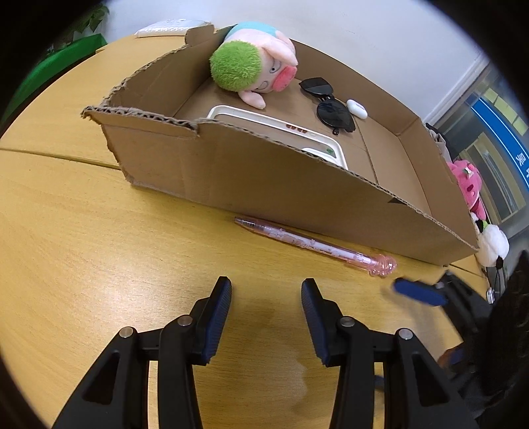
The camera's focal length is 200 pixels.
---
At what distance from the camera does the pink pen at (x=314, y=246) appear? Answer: Around 15.8 centimetres
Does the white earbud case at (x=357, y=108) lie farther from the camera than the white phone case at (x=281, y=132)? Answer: Yes
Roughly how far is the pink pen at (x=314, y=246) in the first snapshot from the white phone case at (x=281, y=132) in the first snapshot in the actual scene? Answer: Around 13.6 centimetres
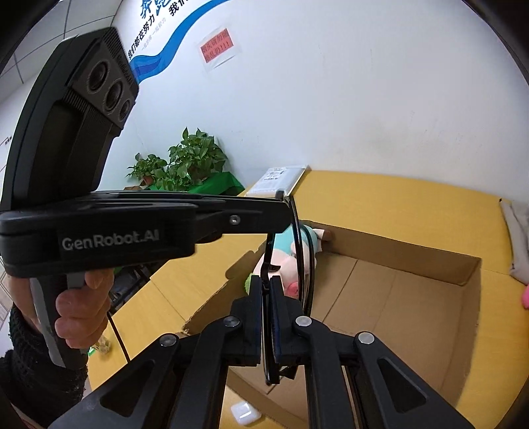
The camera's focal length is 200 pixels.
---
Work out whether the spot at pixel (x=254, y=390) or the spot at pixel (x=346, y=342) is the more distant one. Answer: The spot at pixel (x=254, y=390)
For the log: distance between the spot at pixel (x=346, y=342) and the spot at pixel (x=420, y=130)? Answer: Around 74.9 centimetres
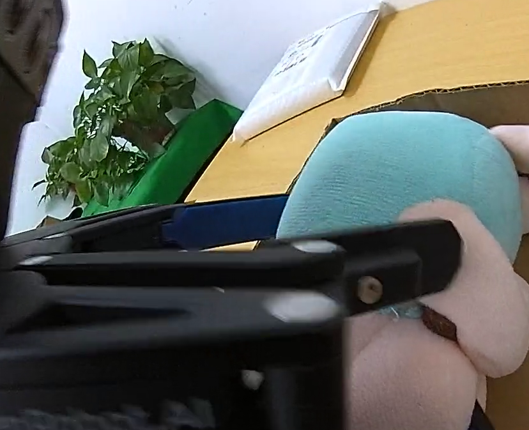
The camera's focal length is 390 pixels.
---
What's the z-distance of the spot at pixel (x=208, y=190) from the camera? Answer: Around 54.9 centimetres
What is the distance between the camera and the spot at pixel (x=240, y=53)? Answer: Around 93.6 centimetres
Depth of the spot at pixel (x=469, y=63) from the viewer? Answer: Around 31.7 centimetres
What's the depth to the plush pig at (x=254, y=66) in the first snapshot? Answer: Around 16.8 centimetres
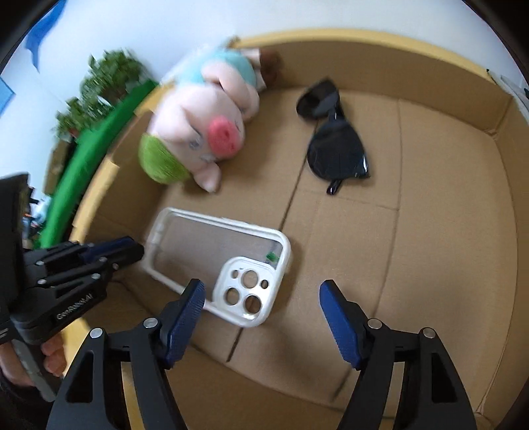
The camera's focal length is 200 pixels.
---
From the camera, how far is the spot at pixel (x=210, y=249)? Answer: Around 18.3 centimetres
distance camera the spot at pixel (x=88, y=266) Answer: Around 10.6 centimetres
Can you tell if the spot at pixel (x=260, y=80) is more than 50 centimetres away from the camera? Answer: No
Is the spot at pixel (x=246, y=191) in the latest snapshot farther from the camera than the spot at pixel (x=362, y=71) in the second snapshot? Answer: No
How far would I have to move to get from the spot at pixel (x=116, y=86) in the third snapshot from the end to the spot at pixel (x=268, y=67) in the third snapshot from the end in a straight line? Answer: Around 85.4 centimetres
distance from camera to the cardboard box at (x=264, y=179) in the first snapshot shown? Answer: Around 10.2 centimetres
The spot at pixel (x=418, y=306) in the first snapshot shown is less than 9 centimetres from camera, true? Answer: No
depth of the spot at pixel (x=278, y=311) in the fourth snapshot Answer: Around 14.6 centimetres
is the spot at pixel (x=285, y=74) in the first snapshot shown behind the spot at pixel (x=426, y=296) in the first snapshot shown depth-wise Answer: Yes
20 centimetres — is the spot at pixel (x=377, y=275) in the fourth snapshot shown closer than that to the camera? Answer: Yes
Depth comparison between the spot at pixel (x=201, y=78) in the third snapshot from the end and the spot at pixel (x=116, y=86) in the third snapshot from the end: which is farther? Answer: The spot at pixel (x=201, y=78) in the third snapshot from the end
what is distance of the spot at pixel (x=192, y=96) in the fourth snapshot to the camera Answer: Around 14.2 centimetres
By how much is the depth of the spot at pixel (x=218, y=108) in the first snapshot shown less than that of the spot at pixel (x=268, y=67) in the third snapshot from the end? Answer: 47.7 centimetres
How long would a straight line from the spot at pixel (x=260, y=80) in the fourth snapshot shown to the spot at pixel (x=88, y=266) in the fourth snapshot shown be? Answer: Around 27.0 centimetres
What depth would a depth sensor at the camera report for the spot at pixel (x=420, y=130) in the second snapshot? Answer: Around 47.7 centimetres
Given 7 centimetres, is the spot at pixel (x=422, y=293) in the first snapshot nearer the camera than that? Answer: No
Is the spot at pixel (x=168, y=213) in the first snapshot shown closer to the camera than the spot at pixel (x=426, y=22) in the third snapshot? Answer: Yes
